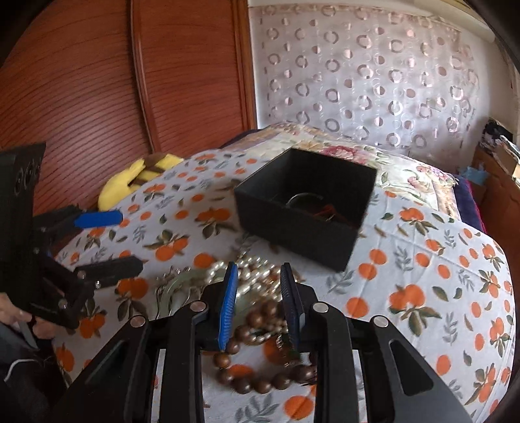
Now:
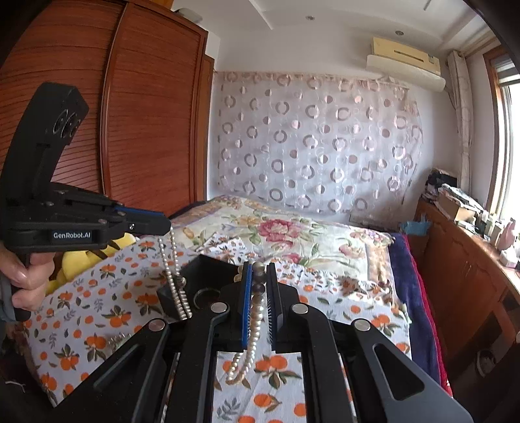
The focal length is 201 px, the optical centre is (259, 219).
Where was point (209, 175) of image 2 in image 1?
[259, 107]
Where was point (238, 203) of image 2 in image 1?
[296, 129]
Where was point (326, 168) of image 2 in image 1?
[383, 100]
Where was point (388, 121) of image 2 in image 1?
[444, 60]
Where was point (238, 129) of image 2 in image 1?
[285, 59]
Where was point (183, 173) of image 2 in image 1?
[234, 100]
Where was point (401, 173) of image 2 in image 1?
[460, 115]
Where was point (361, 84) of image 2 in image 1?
[412, 19]
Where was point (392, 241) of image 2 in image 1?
[456, 182]
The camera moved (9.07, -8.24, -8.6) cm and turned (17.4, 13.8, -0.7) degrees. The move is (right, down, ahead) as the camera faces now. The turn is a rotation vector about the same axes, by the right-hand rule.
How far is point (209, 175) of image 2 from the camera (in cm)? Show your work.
Same point in image 1: (259, 107)
Lens distortion: too large to triangulate
Depth ≈ 246.5 cm
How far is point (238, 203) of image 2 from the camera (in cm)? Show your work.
Same point in image 1: (296, 129)
Lens distortion: too large to triangulate
Depth ≈ 152.2 cm
